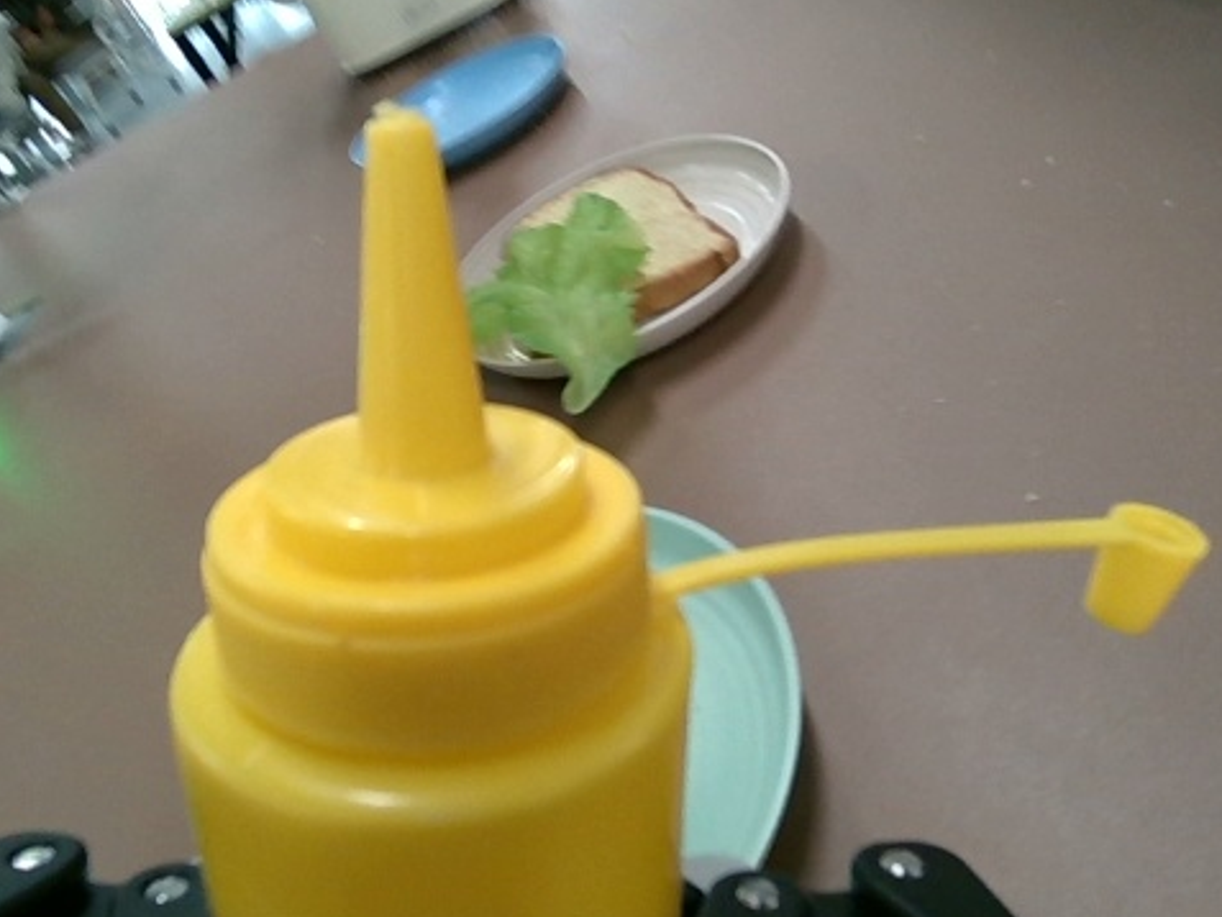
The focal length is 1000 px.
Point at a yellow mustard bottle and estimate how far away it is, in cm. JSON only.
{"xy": [431, 680], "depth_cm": 7.1}
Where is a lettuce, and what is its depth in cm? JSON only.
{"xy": [557, 298], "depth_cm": 46.8}
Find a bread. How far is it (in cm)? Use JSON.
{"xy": [692, 252], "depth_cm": 49.0}
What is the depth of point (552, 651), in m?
0.07
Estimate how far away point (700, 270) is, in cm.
48.7
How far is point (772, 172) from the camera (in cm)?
51.3
